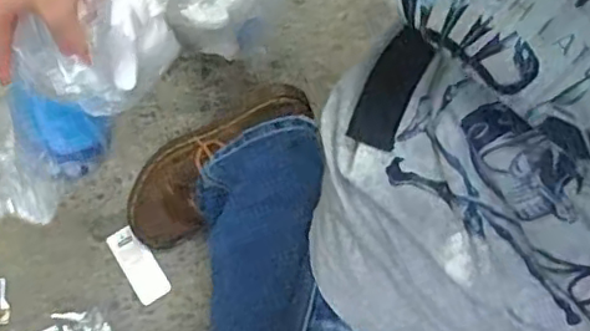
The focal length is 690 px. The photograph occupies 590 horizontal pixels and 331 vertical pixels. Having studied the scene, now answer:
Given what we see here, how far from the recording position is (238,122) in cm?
74.5

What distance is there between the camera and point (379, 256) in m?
0.47

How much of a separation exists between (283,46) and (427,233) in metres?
0.49

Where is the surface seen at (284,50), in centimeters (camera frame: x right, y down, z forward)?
(-1.5, -14.8, 89.3)

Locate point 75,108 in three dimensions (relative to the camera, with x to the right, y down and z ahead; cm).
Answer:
(-15.2, -3.9, 46.5)

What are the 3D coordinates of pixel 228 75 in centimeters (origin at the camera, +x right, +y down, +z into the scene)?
(-8.6, -11.5, 87.9)

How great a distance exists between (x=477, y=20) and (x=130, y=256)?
1.874 ft

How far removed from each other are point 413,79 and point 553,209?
117 millimetres

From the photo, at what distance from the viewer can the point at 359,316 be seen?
47.3 centimetres

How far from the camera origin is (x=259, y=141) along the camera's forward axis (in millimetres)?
707

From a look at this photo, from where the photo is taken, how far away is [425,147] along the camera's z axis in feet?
1.54

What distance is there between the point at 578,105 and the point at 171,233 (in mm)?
523

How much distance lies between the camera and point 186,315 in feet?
2.65

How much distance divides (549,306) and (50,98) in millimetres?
353

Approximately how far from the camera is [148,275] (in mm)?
811

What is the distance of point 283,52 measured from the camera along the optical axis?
89.3 centimetres

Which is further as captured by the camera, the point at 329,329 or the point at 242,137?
the point at 242,137

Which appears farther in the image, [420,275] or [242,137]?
[242,137]

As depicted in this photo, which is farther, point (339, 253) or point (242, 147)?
point (242, 147)

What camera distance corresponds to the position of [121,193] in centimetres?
83.0

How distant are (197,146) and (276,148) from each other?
4.06 inches
